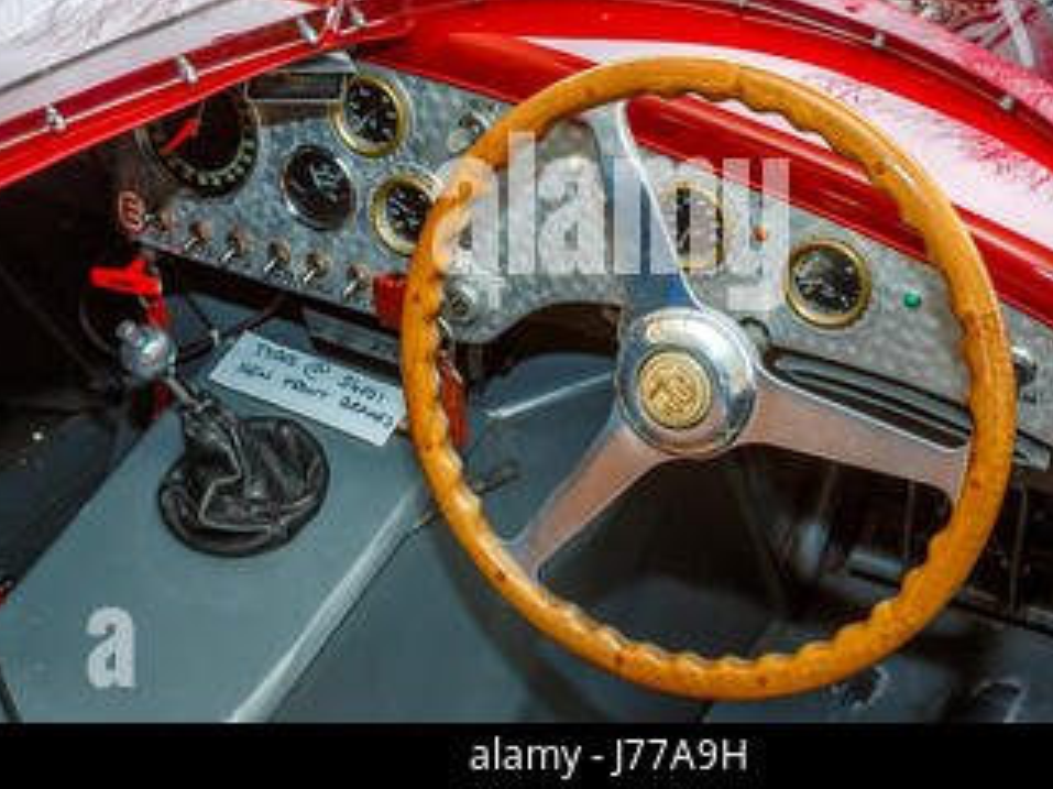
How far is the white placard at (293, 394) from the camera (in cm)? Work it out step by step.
Edges: (221, 355), (404, 425)
Real span ≈ 28.3 cm
Span in the image = √((404 − 221)² + (425 − 355)²) = 196 px
Focal length ≈ 1400 px
Depth = focal length × real span ÷ span in the image = 1400 × 28.3 ÷ 196 = 202.1 cm
